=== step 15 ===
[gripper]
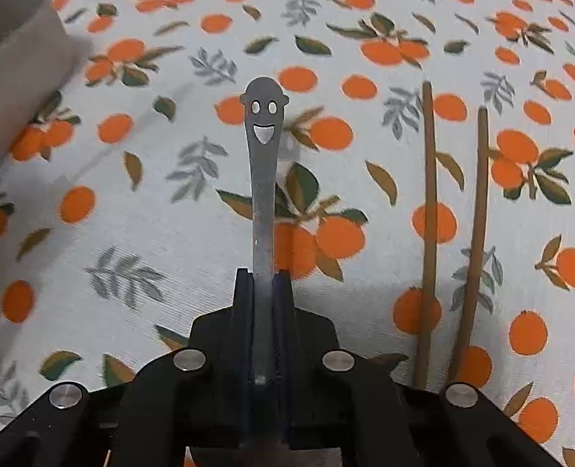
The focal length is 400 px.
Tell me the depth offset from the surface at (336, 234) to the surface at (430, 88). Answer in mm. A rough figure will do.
36
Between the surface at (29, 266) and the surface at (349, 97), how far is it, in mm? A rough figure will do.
187
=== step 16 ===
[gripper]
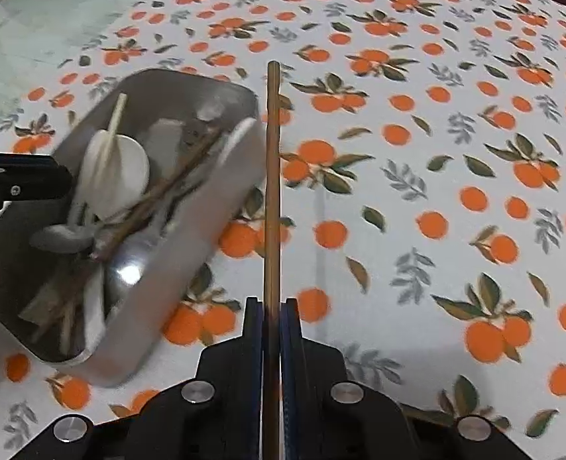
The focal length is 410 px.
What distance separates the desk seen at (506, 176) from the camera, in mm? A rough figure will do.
272
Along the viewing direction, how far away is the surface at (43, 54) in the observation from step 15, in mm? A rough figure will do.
188
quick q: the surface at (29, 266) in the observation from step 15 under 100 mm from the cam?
nope
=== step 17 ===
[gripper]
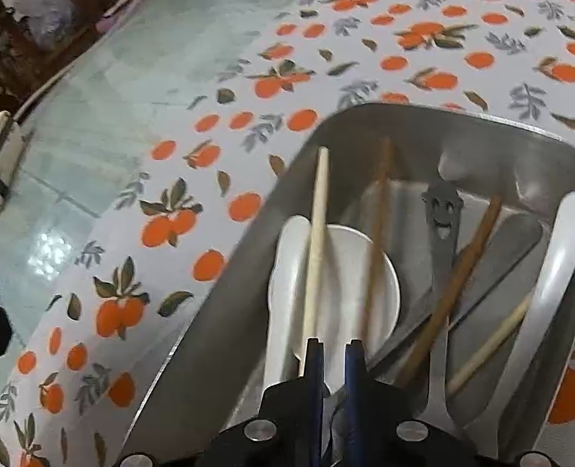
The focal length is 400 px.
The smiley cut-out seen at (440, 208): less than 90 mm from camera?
nope
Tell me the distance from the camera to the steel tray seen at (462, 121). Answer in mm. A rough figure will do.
148
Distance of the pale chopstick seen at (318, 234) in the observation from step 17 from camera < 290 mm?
yep
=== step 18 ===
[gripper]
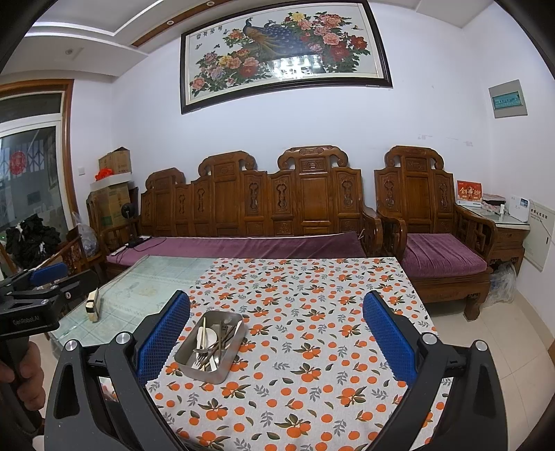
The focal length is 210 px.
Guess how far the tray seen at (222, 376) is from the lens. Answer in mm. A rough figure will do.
384
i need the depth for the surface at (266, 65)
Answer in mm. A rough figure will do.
1324
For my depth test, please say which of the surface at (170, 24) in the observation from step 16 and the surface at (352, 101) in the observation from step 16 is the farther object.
surface at (170, 24) in the observation from step 16
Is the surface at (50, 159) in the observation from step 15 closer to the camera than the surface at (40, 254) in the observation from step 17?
yep
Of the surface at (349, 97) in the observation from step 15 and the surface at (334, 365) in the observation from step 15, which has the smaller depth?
surface at (334, 365) in the observation from step 15
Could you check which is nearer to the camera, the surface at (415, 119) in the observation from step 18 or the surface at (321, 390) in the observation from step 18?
surface at (321, 390) in the observation from step 18
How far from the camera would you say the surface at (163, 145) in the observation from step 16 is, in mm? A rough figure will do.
308
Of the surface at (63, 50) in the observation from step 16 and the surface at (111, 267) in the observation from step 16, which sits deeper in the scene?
surface at (63, 50) in the observation from step 16
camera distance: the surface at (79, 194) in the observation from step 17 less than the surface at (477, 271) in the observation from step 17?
nope
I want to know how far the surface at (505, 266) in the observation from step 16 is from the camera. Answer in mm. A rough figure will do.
235
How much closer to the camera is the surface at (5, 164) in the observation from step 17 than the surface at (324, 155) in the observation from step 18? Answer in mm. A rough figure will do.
991
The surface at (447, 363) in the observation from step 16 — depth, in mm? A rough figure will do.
208
